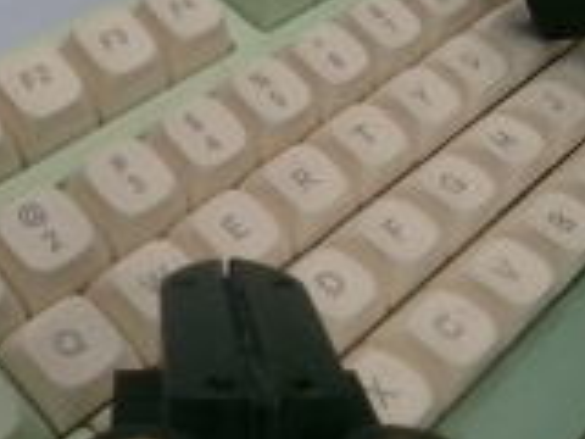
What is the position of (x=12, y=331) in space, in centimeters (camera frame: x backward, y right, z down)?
(-12.3, -4.5, 1.8)

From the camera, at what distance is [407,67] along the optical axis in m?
0.189

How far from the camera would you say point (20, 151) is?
0.145m

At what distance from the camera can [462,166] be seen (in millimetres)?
168

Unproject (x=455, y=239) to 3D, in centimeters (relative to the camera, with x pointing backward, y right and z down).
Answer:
(-15.9, 3.0, 0.4)

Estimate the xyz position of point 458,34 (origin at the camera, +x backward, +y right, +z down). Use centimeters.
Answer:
(-20.0, 3.8, -4.3)

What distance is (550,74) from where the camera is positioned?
197 mm

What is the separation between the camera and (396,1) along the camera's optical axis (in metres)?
0.192

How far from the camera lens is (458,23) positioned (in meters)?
0.199

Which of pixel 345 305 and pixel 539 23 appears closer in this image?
pixel 345 305

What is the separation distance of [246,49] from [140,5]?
0.026 m

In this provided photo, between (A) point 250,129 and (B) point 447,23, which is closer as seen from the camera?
(A) point 250,129

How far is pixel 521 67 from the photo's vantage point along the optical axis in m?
0.196

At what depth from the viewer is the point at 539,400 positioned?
140mm

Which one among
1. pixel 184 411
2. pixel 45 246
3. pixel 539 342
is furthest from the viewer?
pixel 539 342

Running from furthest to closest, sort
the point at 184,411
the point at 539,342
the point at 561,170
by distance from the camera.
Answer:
the point at 561,170 > the point at 539,342 > the point at 184,411

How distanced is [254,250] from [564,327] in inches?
2.23

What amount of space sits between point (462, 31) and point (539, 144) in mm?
38

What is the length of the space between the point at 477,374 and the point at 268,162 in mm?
55

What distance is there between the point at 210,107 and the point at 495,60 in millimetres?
72

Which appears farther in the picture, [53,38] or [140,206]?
[53,38]

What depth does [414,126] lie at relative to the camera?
0.571 feet
